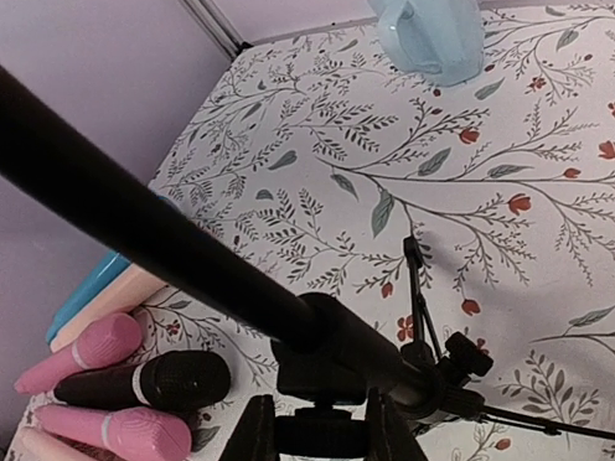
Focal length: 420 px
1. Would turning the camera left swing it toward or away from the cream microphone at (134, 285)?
Toward
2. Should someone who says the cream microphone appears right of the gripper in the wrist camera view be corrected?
Yes
